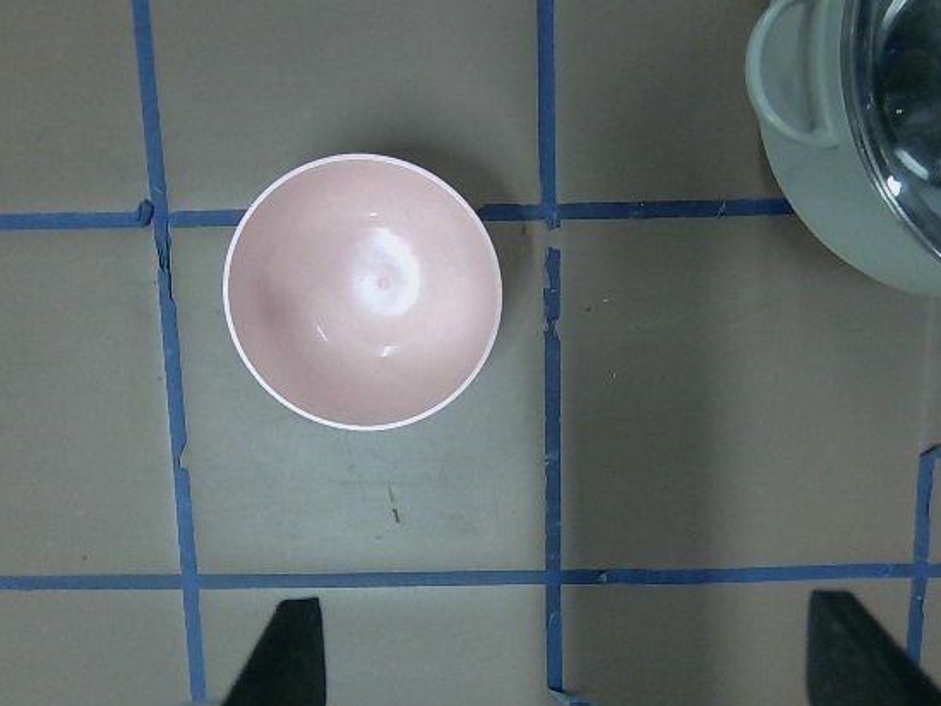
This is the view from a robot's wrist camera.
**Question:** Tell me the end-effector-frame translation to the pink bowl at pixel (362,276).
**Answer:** 98 mm left, then 54 mm up, then 330 mm forward

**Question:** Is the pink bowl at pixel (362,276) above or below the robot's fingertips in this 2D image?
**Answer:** Above

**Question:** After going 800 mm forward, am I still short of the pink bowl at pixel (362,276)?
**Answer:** Nope

